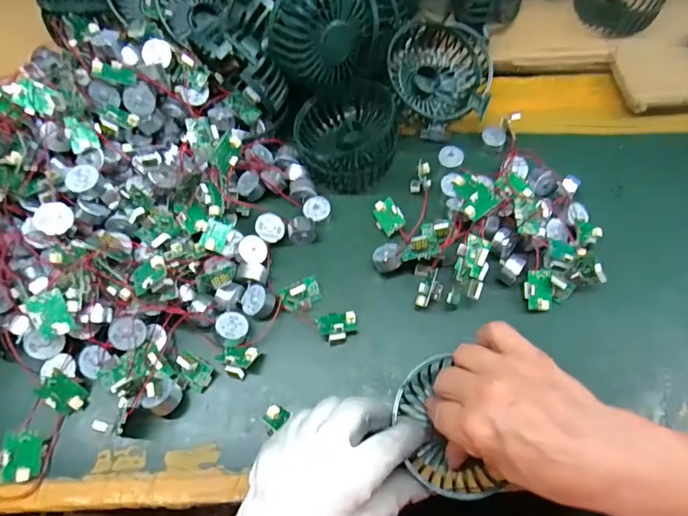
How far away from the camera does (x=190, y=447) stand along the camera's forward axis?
1.068ft

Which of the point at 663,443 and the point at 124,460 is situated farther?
the point at 124,460

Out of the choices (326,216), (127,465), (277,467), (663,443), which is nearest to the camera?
(663,443)

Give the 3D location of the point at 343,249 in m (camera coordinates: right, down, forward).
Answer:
(0.001, -0.007, 0.392)

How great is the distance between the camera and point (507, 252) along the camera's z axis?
361mm

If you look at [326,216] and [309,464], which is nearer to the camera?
[309,464]

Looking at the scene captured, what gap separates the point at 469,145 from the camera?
0.441m

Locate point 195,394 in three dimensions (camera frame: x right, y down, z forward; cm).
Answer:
(-10.7, 9.9, 34.3)

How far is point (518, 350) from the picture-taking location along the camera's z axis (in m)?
0.256

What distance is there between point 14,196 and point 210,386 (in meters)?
0.206

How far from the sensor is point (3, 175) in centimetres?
36.1

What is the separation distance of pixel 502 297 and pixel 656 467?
0.167 m

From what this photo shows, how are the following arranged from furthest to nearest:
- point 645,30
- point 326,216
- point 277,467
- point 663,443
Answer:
point 645,30 → point 326,216 → point 277,467 → point 663,443

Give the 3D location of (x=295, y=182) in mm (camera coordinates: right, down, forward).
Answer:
(-41, -66, 399)

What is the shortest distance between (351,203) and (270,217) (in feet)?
0.242

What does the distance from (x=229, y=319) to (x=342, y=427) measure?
0.132 meters

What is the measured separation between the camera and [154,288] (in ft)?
1.081

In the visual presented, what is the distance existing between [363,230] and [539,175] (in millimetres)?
164

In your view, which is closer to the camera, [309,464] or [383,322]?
[309,464]

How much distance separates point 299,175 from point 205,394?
193mm

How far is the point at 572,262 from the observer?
13.27 inches

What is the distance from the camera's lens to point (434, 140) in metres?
0.443

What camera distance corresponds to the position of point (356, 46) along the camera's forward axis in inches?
15.50
